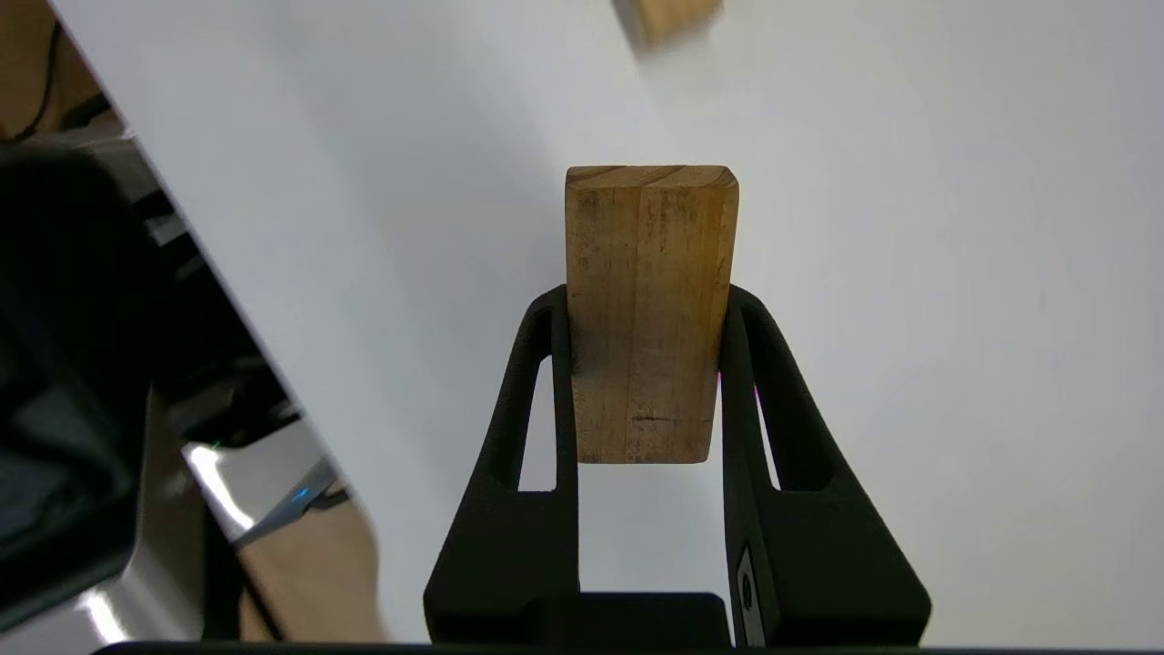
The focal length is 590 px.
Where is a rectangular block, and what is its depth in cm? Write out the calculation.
Position in the image: (648, 212)
Edges: (568, 314), (723, 314)
Size in the image = 723 − 568 = 155 px
Actual size ≈ 3.3 cm
Depth = focal length × actual size ÷ size in the image = 590 × 3.3 ÷ 155 = 12.6 cm
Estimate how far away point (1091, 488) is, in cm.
30.8
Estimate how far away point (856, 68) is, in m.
0.268
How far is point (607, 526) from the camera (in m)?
0.301
